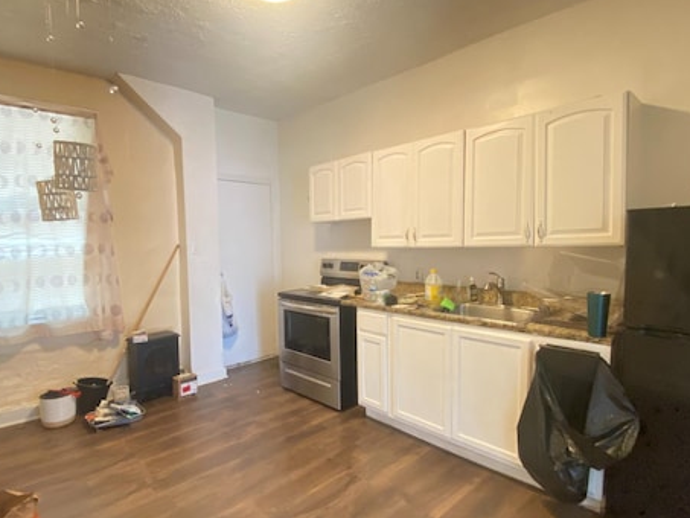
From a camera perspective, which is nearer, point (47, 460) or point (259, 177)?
point (47, 460)

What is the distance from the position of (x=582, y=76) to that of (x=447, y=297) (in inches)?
61.8

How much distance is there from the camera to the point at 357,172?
343cm

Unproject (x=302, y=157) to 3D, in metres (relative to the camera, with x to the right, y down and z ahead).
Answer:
(-0.49, -1.08, 4.37)

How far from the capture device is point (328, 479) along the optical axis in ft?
7.34

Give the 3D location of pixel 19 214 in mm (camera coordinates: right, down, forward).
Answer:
(-2395, -332, 2694)

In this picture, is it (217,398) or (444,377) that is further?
(217,398)

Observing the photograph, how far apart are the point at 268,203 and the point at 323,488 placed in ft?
10.3

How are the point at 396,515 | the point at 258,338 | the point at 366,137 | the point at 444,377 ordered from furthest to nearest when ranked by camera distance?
1. the point at 258,338
2. the point at 366,137
3. the point at 444,377
4. the point at 396,515

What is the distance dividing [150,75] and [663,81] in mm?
3360

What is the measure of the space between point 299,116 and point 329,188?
119 cm

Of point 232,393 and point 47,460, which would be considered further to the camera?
point 232,393

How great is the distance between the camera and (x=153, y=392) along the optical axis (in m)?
3.20

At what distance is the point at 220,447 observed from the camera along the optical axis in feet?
8.22

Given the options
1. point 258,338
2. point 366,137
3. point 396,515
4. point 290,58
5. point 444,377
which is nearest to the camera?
point 396,515

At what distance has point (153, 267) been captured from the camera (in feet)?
11.4

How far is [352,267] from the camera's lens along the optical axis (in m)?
3.87

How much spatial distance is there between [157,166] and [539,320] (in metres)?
3.19

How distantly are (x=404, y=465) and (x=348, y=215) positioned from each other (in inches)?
77.4

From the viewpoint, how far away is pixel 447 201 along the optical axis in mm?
2840

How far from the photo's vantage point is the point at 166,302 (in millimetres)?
3578

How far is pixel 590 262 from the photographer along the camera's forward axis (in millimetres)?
2609

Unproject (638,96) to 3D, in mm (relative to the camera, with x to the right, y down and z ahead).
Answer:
(1571, -878, 2485)
